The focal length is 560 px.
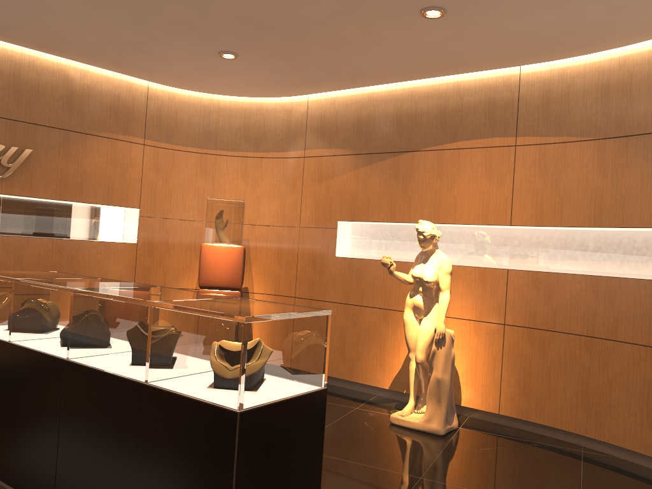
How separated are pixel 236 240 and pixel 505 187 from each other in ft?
9.33

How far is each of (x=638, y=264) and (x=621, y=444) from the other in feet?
4.72

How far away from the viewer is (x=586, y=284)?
478 centimetres

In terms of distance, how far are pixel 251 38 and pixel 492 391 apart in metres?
3.87

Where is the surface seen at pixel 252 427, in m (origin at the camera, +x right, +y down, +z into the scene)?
(-0.30, 0.74, 2.28)

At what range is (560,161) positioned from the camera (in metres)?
4.99

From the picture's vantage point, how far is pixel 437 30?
449cm

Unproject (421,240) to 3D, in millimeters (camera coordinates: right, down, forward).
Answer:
(842, -36, 4964)

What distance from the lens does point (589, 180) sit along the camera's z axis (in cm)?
481

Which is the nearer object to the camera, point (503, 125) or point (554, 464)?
point (554, 464)

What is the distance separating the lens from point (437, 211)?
568cm

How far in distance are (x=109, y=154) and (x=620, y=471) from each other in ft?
18.8

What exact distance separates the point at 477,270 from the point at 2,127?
4.83 metres

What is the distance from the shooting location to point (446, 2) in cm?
398

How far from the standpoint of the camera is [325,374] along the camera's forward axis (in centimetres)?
270

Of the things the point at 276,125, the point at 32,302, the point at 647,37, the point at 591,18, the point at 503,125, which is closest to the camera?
the point at 32,302

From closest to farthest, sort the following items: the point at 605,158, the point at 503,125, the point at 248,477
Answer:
the point at 248,477, the point at 605,158, the point at 503,125

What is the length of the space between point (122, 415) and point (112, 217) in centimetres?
412

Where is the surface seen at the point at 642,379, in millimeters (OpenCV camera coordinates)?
(2459, 1045, 4383)

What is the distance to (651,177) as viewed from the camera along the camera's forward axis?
4.42 metres

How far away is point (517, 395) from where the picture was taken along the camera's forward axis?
5.13 meters

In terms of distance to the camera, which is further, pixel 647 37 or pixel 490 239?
pixel 490 239

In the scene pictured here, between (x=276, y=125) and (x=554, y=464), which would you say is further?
(x=276, y=125)
